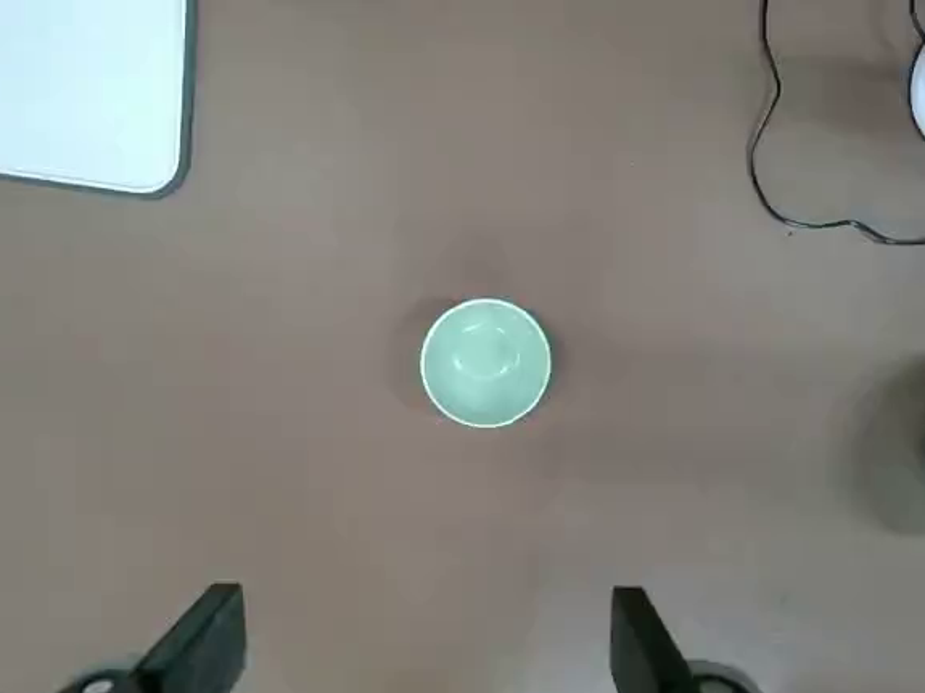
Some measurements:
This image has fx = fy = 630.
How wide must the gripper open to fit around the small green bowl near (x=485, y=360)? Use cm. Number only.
12.4
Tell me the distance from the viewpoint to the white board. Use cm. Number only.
56.3
